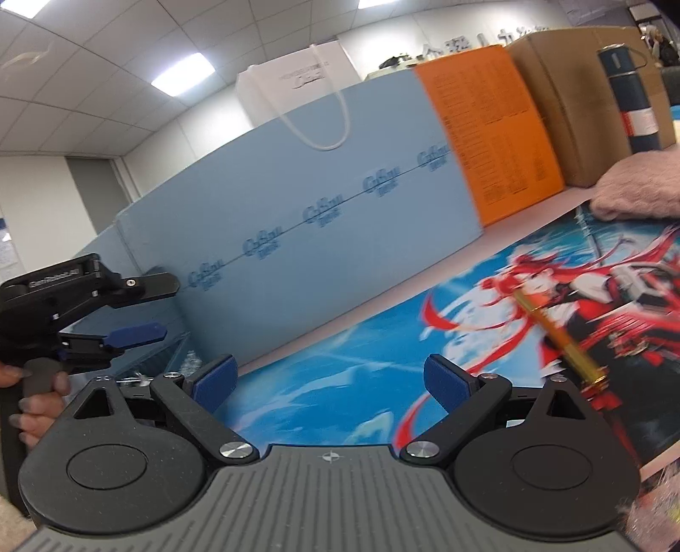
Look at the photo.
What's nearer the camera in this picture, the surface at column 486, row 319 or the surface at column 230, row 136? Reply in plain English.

The surface at column 486, row 319 sits closer.

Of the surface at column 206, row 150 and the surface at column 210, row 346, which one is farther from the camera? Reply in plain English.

The surface at column 206, row 150 is the farther one.

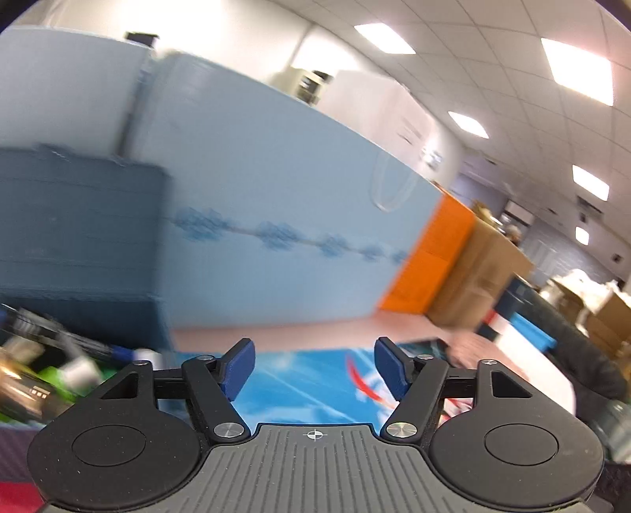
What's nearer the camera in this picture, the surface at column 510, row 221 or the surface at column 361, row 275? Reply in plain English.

The surface at column 361, row 275 sits closer.

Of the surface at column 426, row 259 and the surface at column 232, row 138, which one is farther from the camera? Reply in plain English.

The surface at column 426, row 259 is the farther one.

